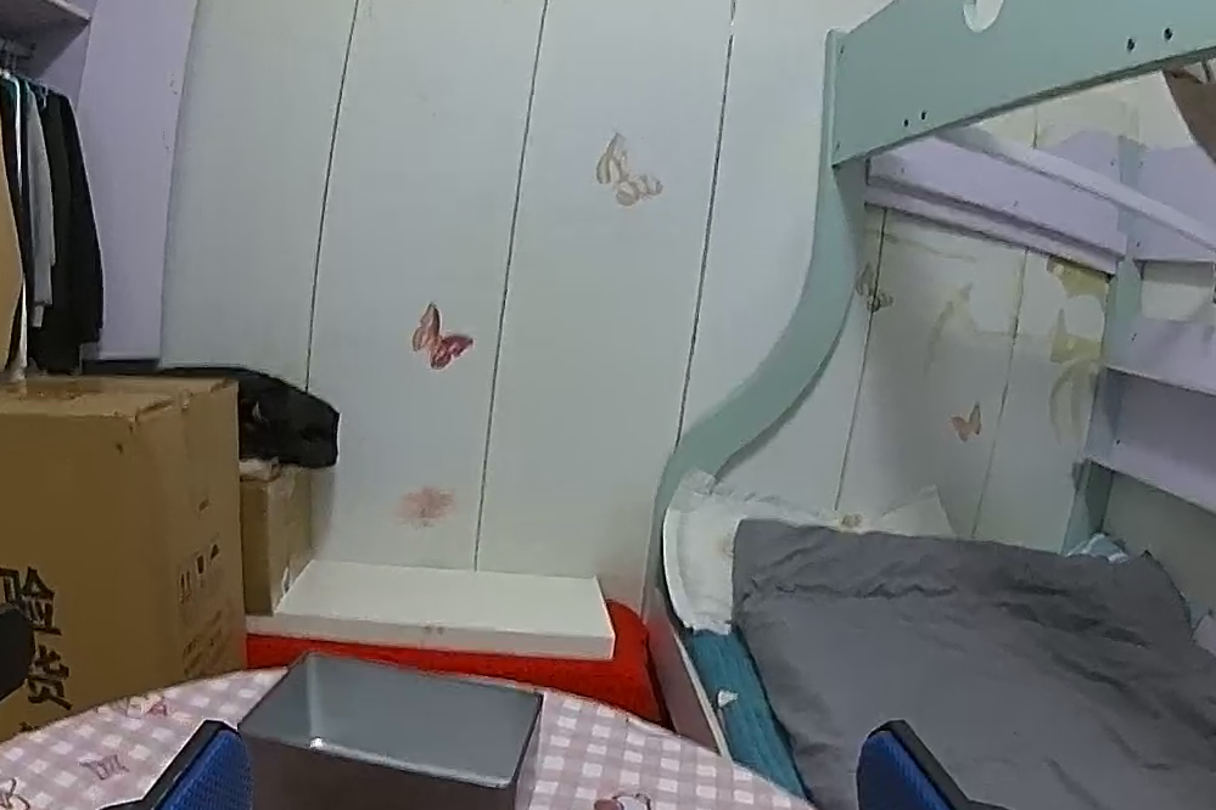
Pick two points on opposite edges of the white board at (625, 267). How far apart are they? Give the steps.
Real span ~ 38.2 cm
Endpoints: (512, 252), (700, 277)
Span in the image = sqrt((700 - 512)**2 + (277 - 252)**2) = 190 px
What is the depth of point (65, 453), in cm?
79.7
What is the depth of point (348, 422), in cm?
152.2
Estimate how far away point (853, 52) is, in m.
1.21
